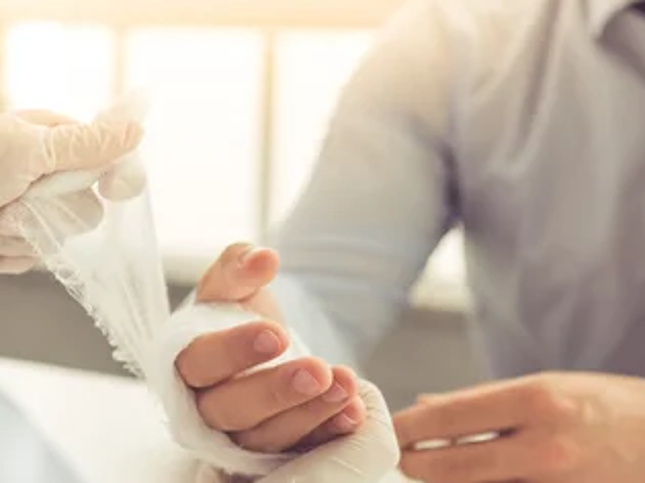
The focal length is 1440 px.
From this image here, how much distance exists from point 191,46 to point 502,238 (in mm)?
1013

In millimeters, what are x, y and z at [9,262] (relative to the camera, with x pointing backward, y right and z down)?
(-1055, -230, 16)

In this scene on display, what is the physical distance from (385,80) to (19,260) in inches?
29.1

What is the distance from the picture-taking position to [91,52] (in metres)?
2.62

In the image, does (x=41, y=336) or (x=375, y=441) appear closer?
(x=375, y=441)

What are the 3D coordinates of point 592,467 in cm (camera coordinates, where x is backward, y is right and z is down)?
(-102, 19, 16)

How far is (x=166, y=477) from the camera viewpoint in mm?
1118

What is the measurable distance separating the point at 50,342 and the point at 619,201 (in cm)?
120

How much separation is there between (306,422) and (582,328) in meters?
0.83

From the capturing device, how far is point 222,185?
8.23 ft

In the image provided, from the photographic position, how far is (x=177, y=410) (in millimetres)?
936

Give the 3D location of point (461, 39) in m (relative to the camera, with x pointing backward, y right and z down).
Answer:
(-1.70, 0.16, -0.24)

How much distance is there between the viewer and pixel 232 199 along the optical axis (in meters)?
2.50

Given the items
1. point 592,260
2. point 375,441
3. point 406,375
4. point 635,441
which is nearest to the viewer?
point 375,441

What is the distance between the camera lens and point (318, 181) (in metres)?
1.64

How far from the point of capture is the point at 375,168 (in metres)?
1.64

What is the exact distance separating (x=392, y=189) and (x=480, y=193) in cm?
12

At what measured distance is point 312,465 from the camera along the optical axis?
854 millimetres

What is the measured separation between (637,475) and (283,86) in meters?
1.47

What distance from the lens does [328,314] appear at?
1.55m

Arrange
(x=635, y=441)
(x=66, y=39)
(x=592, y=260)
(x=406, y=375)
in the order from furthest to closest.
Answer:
(x=66, y=39)
(x=406, y=375)
(x=592, y=260)
(x=635, y=441)

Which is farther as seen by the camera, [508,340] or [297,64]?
[297,64]

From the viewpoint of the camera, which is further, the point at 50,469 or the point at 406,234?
the point at 406,234
